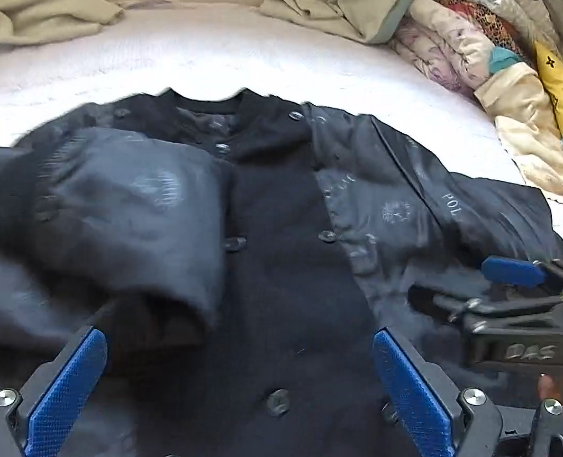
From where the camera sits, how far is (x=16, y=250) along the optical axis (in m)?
0.15

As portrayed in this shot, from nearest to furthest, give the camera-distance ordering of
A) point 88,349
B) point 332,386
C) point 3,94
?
1. point 88,349
2. point 332,386
3. point 3,94

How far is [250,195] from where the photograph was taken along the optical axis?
290 mm

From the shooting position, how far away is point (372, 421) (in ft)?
0.59

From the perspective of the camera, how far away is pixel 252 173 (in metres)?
0.31

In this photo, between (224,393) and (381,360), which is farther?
(224,393)

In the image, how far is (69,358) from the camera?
77mm

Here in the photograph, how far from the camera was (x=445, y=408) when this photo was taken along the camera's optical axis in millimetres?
67

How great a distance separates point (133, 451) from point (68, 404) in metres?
0.10

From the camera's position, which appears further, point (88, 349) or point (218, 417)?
point (218, 417)

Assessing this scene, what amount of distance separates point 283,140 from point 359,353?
0.22 meters

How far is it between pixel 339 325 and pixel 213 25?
638 millimetres

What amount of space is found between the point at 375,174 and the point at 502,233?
0.15 m

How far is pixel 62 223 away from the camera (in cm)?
14.8

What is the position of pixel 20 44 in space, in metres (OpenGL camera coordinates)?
(-0.494, 0.374, -0.407)

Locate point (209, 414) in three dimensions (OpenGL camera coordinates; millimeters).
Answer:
(-39, -108, -163)

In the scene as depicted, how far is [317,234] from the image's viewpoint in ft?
0.91
